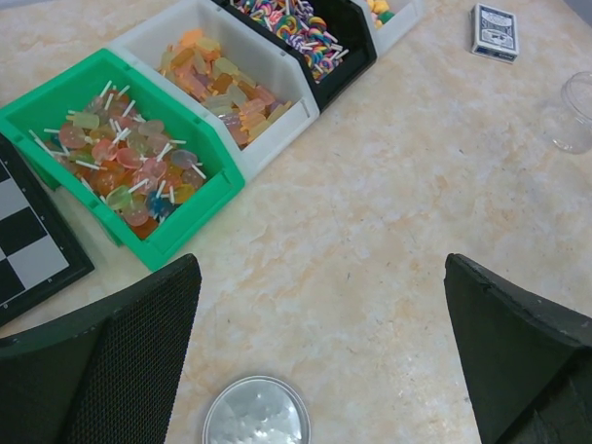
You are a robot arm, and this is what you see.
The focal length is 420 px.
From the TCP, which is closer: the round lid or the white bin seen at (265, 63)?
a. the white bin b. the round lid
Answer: b
